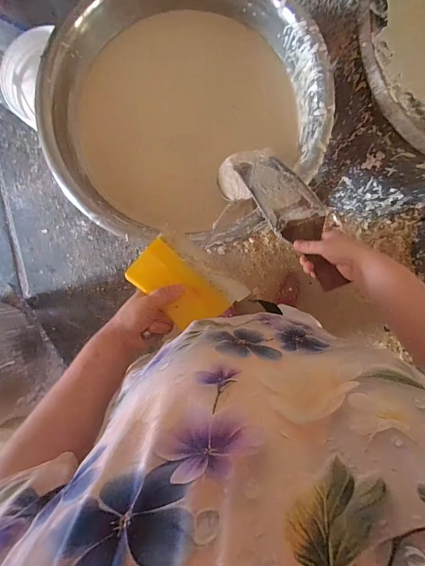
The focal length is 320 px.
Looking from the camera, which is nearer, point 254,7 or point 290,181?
point 290,181

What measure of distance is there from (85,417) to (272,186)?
0.46 m

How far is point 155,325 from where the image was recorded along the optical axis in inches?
17.63

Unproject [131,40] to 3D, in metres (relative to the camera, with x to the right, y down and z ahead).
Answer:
(-0.175, -0.523, 0.678)

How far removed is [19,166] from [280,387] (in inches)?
54.23

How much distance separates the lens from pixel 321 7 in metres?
1.01

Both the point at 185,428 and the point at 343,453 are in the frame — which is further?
the point at 185,428

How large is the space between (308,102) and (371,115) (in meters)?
0.16

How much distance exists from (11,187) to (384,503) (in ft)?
4.86

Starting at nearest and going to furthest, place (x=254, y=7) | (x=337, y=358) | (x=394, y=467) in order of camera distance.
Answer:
(x=394, y=467)
(x=337, y=358)
(x=254, y=7)

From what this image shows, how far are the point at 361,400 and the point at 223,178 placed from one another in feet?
1.74

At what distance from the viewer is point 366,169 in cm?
85.2

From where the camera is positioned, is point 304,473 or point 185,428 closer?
point 304,473

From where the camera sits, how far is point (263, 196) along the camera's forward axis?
0.56 metres

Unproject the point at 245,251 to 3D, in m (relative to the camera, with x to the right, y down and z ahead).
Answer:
(0.135, -0.129, 1.279)

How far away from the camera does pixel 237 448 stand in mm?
205

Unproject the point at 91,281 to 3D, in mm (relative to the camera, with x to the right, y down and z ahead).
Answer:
(-481, -9, 1305)

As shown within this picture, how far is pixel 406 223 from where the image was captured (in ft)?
3.98

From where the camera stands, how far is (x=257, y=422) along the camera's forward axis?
22.5 cm

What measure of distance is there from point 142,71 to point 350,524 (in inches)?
33.75

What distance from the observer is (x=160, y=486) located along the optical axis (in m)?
0.19

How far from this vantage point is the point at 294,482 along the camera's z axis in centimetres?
18.9

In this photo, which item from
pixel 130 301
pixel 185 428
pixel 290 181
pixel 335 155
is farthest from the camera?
pixel 335 155
